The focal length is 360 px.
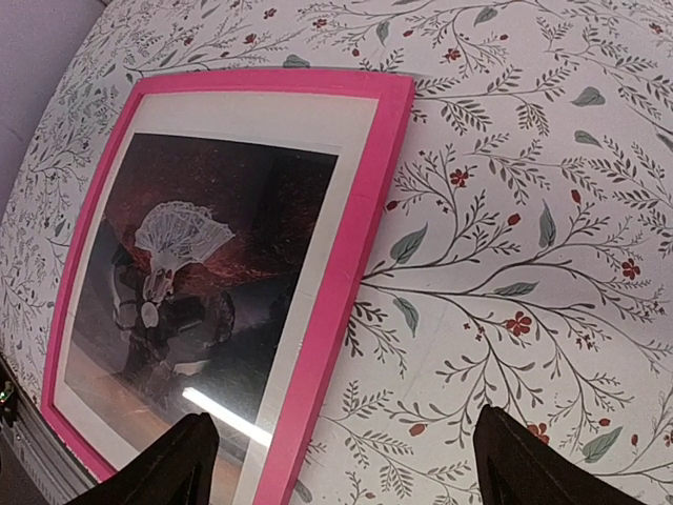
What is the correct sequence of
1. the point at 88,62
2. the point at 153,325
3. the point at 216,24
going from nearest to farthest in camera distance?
the point at 153,325 → the point at 216,24 → the point at 88,62

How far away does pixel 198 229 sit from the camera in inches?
11.14

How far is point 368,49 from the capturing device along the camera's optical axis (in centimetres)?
28.1

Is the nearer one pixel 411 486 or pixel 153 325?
pixel 411 486

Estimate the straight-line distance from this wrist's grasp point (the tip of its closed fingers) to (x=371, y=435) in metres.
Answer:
0.144

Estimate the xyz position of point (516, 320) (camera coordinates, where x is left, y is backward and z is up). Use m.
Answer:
(-0.113, -0.205, -0.044)

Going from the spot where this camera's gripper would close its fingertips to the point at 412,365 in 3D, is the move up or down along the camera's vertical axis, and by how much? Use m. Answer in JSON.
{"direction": "down", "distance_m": 0.022}

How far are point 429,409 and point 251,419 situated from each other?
0.410 ft

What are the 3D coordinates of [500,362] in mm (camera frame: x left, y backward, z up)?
(-102, -203, -70)

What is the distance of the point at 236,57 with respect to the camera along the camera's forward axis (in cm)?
33.1

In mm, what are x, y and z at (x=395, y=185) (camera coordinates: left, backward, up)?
(-41, -248, 46)

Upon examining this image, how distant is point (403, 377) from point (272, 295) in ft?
0.346

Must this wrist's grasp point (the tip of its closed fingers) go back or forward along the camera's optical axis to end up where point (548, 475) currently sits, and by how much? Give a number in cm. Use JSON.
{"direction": "back", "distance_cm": 3.8}

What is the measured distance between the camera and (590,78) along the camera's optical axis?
0.216 m

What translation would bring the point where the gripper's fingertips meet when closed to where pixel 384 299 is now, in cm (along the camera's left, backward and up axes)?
(-2.9, -14.1, 2.0)

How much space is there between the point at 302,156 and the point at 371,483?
0.243 metres

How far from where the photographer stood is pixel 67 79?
488mm

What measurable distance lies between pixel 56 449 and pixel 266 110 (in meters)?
0.485

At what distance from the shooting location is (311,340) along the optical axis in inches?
9.03

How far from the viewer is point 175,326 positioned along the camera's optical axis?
0.271 meters

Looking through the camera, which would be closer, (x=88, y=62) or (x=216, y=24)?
(x=216, y=24)

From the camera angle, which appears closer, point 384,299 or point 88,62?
point 384,299

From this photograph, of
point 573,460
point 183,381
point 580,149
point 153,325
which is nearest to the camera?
point 573,460

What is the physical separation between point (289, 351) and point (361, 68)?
233 millimetres

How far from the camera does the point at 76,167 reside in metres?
0.394

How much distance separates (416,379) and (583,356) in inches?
4.39

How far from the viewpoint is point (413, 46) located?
0.880ft
